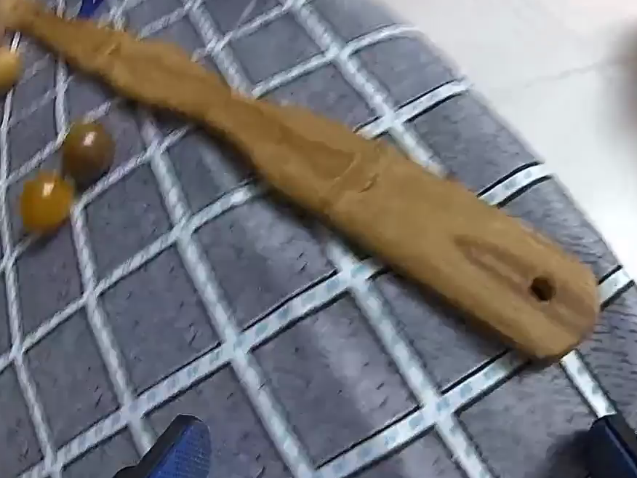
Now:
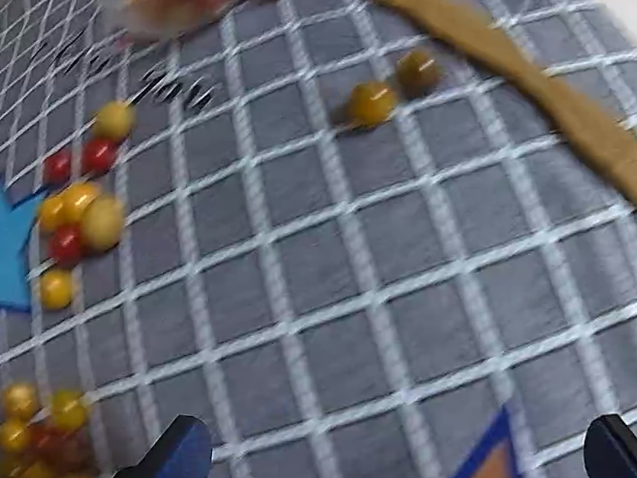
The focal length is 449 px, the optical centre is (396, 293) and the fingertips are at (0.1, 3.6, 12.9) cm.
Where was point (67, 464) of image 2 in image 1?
out of view
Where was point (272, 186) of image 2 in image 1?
out of view
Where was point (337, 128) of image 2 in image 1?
[18, 247]
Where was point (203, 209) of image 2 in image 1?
out of view
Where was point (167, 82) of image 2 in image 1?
out of view
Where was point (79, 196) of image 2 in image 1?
out of view
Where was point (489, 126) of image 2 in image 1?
[167, 196]
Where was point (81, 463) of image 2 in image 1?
out of view
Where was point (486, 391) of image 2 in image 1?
out of view
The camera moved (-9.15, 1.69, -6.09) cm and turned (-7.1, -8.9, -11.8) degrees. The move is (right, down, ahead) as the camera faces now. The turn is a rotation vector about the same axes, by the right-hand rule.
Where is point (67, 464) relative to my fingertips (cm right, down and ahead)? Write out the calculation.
Same point in image 1: out of view, so can't triangulate
Depth ≈ 16.4 cm
Right of the camera ≈ -16.1 cm
Down from the camera ≈ 8.4 cm
Offset = (right, down, depth) − fingertips = (-16.1, 8.4, 16.4) − (0.1, 3.6, 12.9) = (-16.2, 4.8, 3.5) cm
Between the fingers? no
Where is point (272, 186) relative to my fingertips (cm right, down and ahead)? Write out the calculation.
Same point in image 1: out of view, so can't triangulate
Depth ≈ 20.3 cm
Right of the camera ≈ -5.9 cm
Down from the camera ≈ -5.0 cm
Offset = (right, down, depth) − fingertips = (-5.9, -5.0, 20.3) − (0.1, 3.6, 12.9) = (-6.0, -8.6, 7.4) cm
Between the fingers? no
